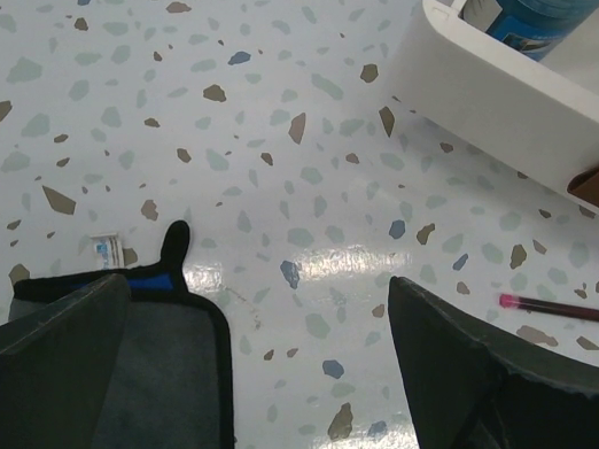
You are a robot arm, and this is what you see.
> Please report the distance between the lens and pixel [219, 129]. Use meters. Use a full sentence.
The z-distance from the camera to pixel [219, 129] is 0.354 m.
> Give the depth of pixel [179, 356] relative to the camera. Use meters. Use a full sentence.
Pixel [179, 356] lies at roughly 0.307 m from the camera.
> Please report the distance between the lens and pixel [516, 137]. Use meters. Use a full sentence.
The range from the camera to pixel [516, 137] is 0.254 m.
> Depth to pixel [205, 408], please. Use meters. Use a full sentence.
From the lens, pixel [205, 408] is about 0.302 m away.
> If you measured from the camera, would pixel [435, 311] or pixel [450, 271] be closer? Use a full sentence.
Out of pixel [435, 311] and pixel [450, 271], closest to the camera is pixel [435, 311].
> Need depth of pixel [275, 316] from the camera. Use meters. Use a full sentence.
Relative to the camera, pixel [275, 316] sits at a depth of 0.325 m.
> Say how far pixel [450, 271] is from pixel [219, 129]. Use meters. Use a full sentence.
The distance from pixel [450, 271] to pixel [219, 129] is 0.210 m.
